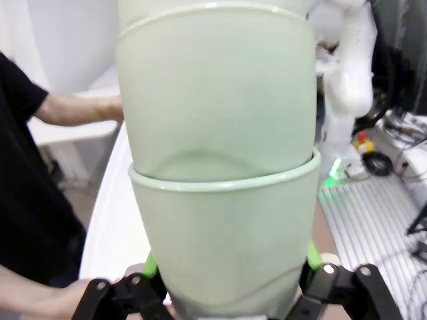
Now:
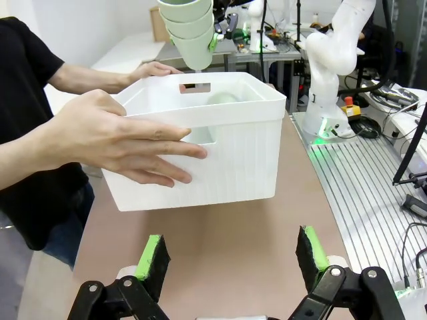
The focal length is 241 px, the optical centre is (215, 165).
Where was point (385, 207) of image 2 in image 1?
[394, 255]
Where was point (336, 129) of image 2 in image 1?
[348, 168]
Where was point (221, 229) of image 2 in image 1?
hidden
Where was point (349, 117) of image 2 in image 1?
[361, 155]
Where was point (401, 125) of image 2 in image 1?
[415, 164]
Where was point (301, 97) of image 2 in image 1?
hidden
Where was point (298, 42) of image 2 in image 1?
hidden
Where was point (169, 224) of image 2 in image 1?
hidden
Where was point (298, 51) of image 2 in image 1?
hidden
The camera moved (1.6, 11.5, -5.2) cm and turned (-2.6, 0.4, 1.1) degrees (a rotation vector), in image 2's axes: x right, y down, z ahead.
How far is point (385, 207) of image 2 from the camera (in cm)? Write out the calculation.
Same point in image 1: (394, 255)
Lens distortion: too large to triangulate
Estimated depth ≈ 65.8 cm
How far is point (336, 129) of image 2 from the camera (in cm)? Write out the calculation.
Same point in image 1: (348, 168)
Lens distortion: too large to triangulate
Estimated depth ≈ 90.7 cm
